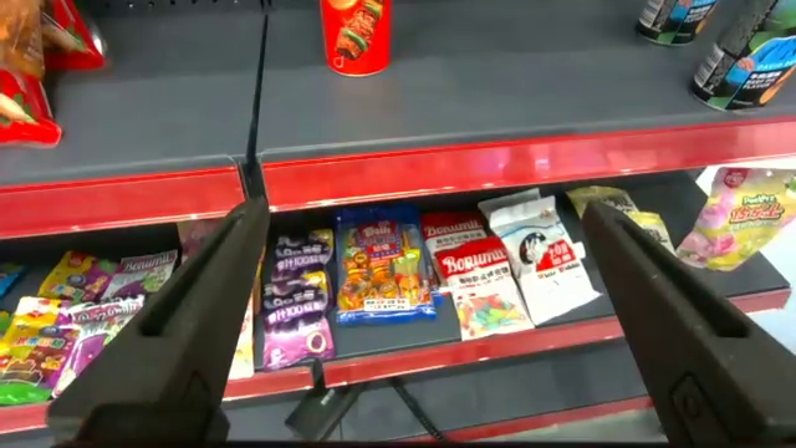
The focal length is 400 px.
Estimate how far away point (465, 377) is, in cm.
103.5
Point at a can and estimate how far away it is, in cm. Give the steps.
Position in the image: (355, 19)
Opposite edges: (323, 37), (389, 37)
Apparent size = 389 - 323 = 66 px
Real size ≈ 6.5 cm
Depth = focal length * real size / apparent size = 400 * 6.5 / 66 = 39.4 cm
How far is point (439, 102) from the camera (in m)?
0.372
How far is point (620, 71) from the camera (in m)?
0.412
